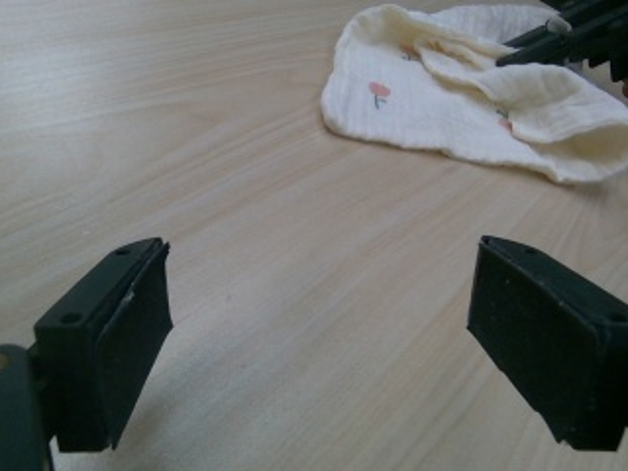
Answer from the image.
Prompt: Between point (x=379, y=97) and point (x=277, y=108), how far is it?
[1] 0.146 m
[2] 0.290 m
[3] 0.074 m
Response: [3] 0.074 m

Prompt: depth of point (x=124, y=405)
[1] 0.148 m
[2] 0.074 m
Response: [2] 0.074 m

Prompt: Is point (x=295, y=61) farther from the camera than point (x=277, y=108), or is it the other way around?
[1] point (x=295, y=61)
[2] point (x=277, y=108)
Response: [1] point (x=295, y=61)

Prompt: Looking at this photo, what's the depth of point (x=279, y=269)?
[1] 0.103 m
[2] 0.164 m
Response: [2] 0.164 m

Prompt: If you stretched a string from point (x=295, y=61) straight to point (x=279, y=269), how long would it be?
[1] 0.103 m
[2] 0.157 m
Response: [2] 0.157 m

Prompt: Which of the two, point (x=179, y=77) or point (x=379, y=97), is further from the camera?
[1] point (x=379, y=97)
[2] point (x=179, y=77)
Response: [1] point (x=379, y=97)

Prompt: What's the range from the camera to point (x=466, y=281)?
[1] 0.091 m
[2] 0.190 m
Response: [2] 0.190 m

